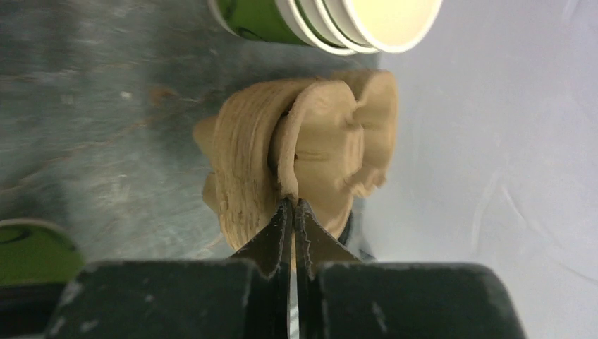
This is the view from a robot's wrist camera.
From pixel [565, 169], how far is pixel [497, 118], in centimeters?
roughly 7.8 cm

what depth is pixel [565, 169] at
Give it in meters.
roughly 0.289 m

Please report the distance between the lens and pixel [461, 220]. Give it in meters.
roughly 0.373 m

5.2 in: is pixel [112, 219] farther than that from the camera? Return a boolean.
true

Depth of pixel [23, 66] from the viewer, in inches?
roughly 6.8 in

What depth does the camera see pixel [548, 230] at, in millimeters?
roughly 306 mm

